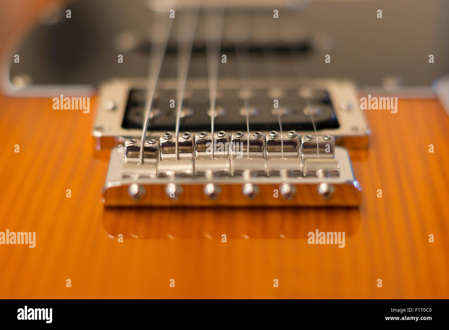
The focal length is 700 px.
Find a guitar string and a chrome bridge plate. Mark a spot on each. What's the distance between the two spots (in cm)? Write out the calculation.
Guitar string: at (213, 57), depth: about 25.2 cm
Chrome bridge plate: at (232, 175), depth: about 19.2 cm
Offset across the image: about 4.2 cm
Depth offset = 25.2 - 19.2 = 6.0 cm
Straight-line distance = sqrt(offset across the image^2 + depth offset^2) = sqrt(4.2^2 + 6.0^2) = 7.3 cm
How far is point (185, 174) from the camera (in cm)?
19.2
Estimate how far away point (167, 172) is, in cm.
19.2
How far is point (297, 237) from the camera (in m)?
0.186
